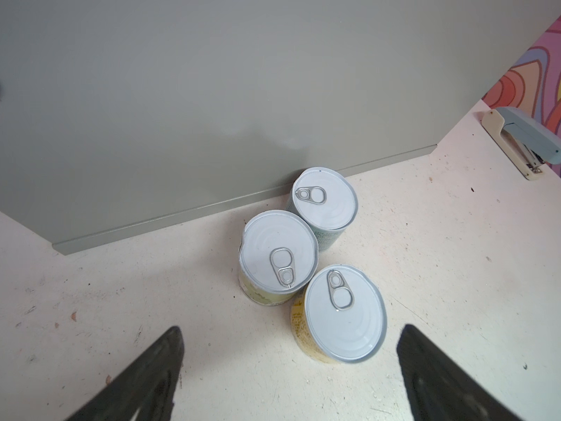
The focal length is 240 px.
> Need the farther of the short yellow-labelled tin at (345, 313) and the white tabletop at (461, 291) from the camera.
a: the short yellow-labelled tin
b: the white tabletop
b
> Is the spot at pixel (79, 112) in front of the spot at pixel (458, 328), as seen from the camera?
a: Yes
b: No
a
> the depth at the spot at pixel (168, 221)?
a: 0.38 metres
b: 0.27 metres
b
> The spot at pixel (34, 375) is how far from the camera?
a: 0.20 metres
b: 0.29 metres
a
